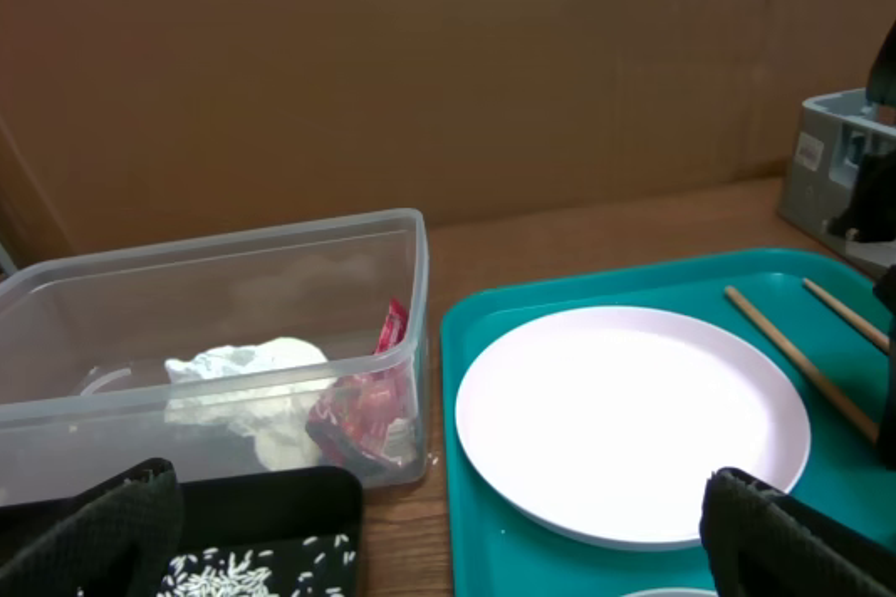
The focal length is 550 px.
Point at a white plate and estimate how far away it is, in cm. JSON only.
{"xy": [619, 398], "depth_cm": 33.1}
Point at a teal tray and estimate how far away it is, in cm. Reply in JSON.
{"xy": [515, 560], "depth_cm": 25.6}
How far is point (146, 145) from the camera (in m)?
0.593
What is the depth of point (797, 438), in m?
0.270
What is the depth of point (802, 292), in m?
0.400
